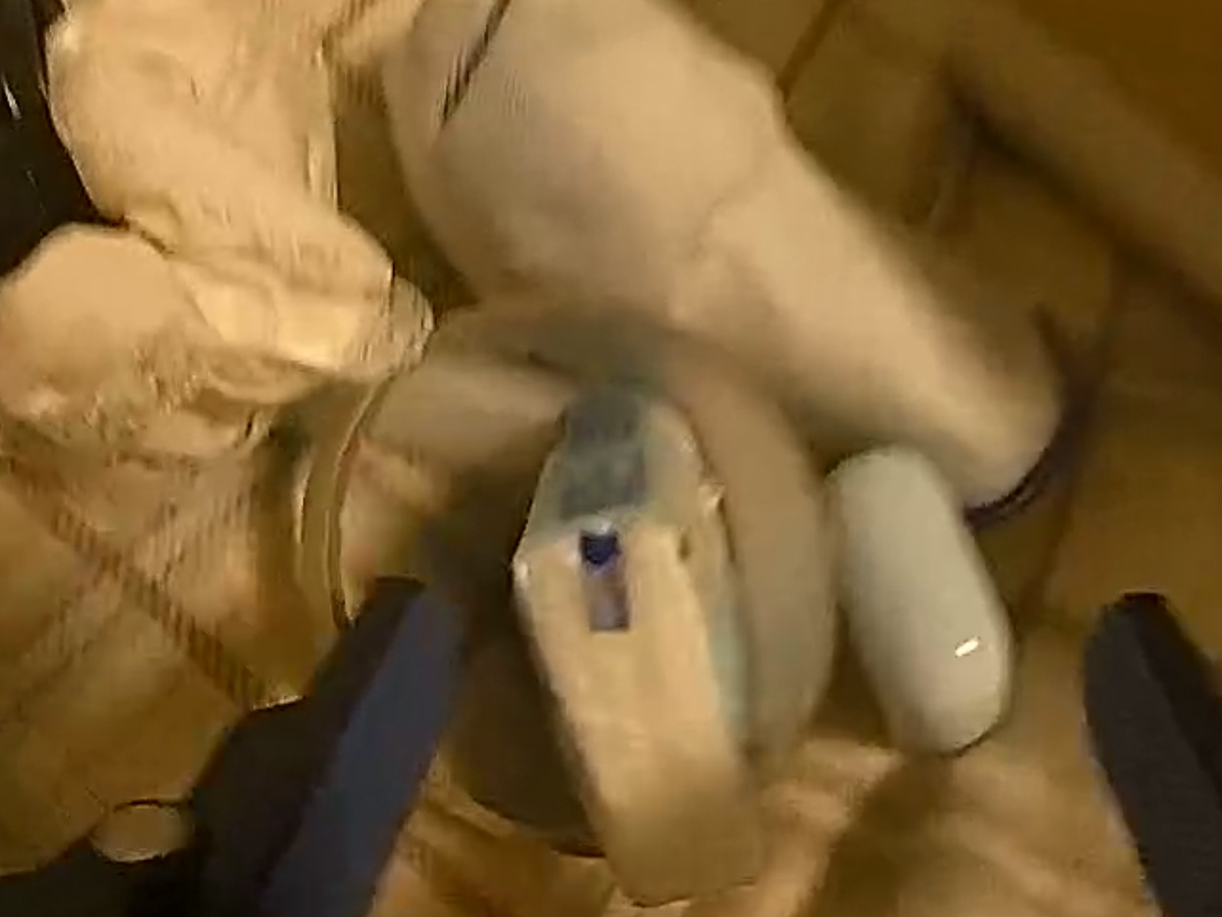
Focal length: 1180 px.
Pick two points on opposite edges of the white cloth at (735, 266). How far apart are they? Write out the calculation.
Actual size ≈ 12.5 cm
Endpoints: (412, 22), (1021, 482)
Apparent size = √((1021 − 412)² + (482 − 22)²) = 763 px
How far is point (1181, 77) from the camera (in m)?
0.174
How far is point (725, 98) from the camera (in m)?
0.188
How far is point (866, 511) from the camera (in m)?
0.183
